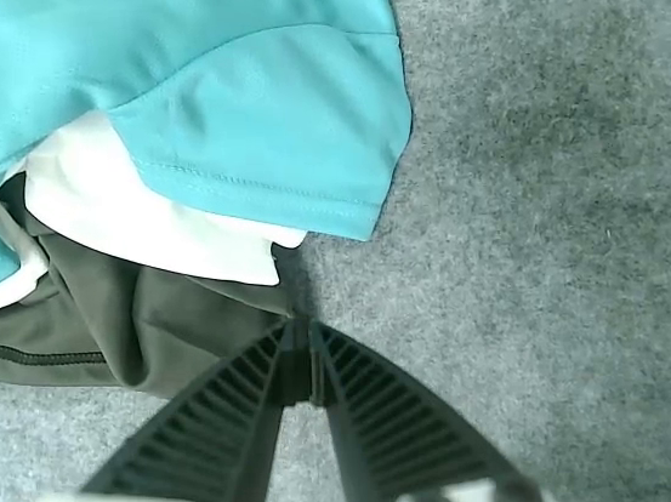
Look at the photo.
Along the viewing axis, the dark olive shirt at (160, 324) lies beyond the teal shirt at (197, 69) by 4.9 centimetres.
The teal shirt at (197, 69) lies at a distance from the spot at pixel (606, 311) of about 19.7 centimetres.
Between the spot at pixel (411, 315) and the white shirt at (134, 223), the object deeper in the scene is the spot at pixel (411, 315).
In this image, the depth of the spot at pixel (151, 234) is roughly 22.1 centimetres.
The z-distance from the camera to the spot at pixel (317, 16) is 21.8 centimetres.
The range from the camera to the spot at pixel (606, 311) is 24.3 centimetres.
